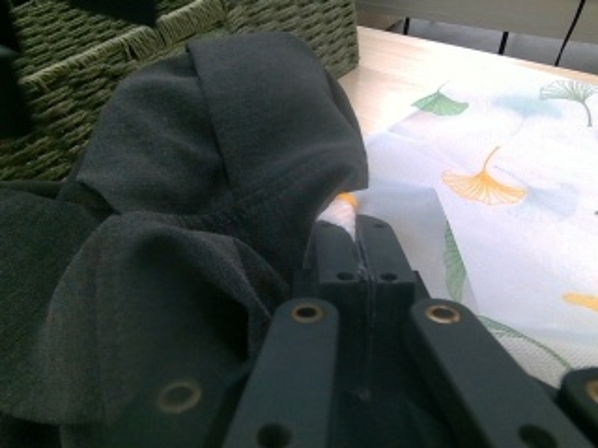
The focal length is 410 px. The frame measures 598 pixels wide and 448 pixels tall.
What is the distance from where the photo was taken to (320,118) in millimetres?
164

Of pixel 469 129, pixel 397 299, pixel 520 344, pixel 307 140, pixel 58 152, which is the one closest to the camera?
pixel 397 299

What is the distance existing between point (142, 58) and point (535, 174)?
28.7 cm

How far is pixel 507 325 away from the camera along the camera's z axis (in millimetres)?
206

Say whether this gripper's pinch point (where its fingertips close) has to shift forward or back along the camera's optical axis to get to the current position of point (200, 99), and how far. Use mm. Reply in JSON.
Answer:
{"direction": "forward", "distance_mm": 42}

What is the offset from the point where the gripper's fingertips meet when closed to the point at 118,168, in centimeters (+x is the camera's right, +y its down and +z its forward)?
(-6.9, -2.4, 1.6)

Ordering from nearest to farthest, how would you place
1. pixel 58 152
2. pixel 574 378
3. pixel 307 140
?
pixel 574 378 → pixel 307 140 → pixel 58 152

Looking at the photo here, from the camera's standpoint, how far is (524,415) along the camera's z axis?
4.8cm

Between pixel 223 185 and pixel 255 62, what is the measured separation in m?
0.061

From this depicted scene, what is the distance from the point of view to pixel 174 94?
152 mm

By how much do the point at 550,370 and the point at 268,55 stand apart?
0.628 ft

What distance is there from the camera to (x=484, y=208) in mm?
267

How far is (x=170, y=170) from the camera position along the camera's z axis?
0.136m

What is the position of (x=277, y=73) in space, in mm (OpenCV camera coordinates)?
(-9, -62, 168)

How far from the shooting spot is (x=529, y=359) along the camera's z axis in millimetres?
190

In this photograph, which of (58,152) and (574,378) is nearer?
(574,378)

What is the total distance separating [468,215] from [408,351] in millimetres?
213

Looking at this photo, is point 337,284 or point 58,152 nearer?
point 337,284

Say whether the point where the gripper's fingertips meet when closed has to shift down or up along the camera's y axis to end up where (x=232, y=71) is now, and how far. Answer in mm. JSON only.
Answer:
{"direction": "up", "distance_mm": 68}

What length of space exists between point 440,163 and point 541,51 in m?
1.233

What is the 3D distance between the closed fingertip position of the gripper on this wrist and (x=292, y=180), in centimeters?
3.6

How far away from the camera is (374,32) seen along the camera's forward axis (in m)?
0.487

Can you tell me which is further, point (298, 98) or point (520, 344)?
point (520, 344)

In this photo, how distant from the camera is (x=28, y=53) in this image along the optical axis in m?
0.454

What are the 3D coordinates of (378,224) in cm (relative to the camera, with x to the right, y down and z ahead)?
(2.2, 0.0, 11.2)

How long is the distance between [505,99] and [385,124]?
0.107 metres

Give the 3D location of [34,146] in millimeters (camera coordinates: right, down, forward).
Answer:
(-168, -49, 262)
